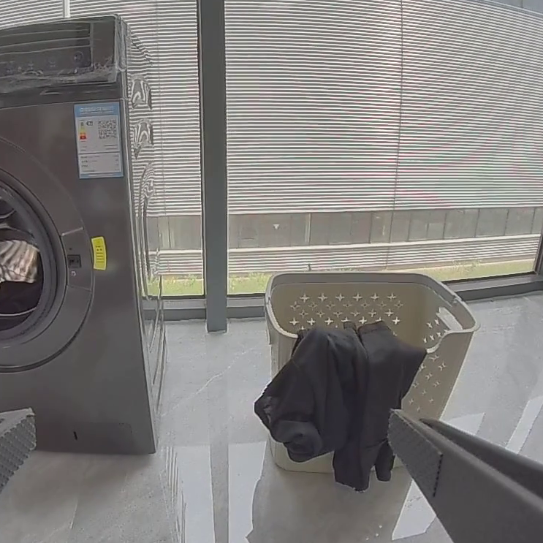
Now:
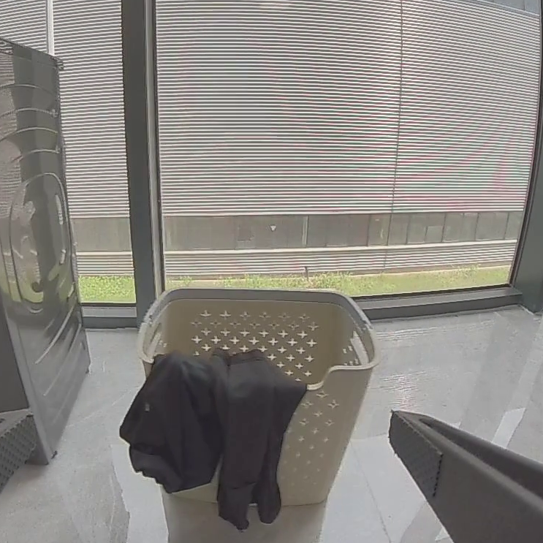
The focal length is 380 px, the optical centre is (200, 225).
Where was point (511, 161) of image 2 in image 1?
[537, 157]
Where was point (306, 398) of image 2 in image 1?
[423, 362]
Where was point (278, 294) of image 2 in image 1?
[369, 276]
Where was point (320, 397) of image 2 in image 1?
[432, 360]
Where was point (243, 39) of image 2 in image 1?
[307, 42]
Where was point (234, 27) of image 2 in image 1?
[299, 30]
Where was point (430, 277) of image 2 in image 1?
[466, 265]
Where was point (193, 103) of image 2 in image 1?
[260, 101]
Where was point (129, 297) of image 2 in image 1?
[191, 290]
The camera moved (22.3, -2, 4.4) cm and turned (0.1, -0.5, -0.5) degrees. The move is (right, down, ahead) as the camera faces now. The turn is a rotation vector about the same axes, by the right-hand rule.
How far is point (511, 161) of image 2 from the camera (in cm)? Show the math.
Same point in image 1: (537, 157)
Lens distortion: too large to triangulate
Depth ≈ 116.9 cm
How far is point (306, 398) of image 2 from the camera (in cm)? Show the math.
Same point in image 1: (423, 362)
Lens distortion: too large to triangulate
Depth ≈ 51.9 cm
